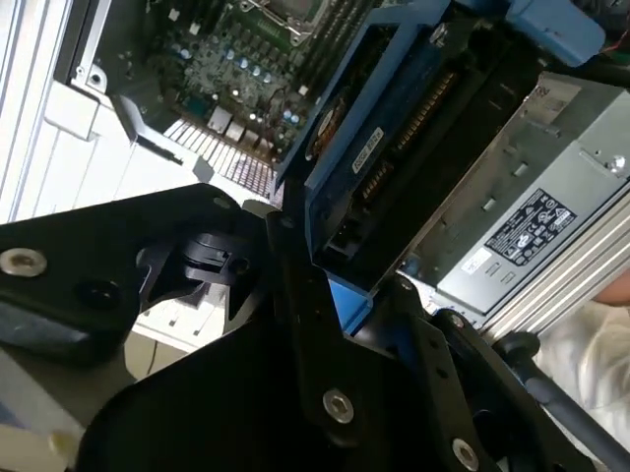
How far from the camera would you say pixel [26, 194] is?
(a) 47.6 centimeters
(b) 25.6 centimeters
a
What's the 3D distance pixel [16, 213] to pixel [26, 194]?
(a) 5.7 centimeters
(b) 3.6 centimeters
b
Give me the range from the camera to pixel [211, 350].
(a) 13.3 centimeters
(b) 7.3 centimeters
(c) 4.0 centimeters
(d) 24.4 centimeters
b
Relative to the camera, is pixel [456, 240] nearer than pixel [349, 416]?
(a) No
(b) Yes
a
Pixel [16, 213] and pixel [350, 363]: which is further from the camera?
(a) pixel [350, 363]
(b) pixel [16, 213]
b
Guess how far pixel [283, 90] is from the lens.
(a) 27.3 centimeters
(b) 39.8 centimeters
b
